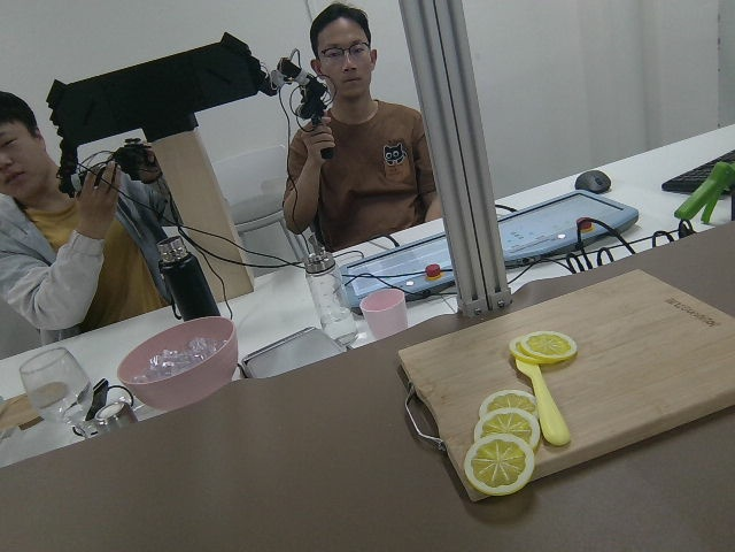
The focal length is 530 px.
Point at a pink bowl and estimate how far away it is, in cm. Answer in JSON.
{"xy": [169, 393], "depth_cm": 80.3}
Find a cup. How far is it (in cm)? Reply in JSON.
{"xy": [384, 307], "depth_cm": 89.7}
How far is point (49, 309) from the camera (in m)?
1.261
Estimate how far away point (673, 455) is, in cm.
43.6
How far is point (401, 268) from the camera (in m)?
1.109
